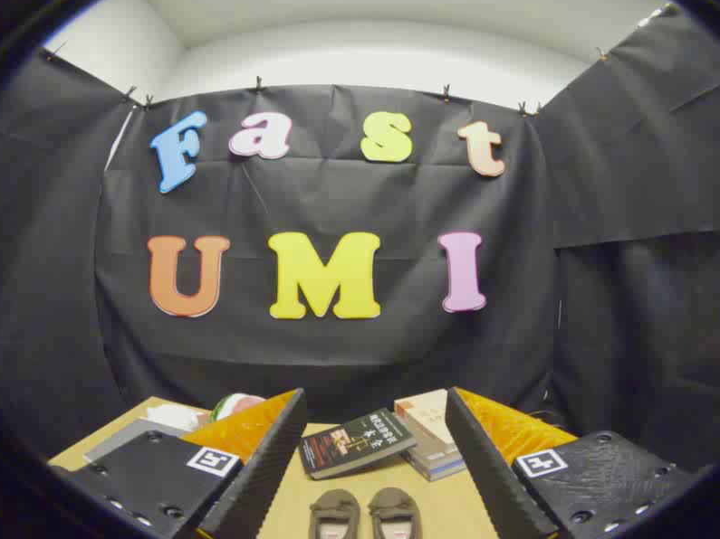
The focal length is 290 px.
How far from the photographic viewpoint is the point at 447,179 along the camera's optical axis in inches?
39.48

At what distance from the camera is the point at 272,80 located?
1019mm

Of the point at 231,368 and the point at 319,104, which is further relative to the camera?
the point at 319,104

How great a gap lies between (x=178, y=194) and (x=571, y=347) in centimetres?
160.4

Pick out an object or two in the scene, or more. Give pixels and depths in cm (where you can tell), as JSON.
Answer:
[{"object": "light wooden table", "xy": [452, 524]}, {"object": "dark-covered book", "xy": [354, 443], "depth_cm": 54.9}]

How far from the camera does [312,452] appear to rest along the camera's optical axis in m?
0.54

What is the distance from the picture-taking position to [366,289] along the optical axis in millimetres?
930

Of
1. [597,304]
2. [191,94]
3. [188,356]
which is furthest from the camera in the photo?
[191,94]

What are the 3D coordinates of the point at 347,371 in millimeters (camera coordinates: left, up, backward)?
(46, -375, -887)

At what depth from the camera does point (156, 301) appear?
0.85 metres

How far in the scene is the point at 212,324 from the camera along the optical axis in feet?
2.84

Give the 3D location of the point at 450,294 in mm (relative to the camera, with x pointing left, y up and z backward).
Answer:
(-304, -98, -951)

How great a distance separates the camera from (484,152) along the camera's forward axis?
1019mm

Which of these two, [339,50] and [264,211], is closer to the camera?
[264,211]

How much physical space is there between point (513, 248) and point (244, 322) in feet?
3.29

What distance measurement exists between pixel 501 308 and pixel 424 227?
444mm

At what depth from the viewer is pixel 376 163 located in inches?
39.00

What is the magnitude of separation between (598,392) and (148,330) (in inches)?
62.59
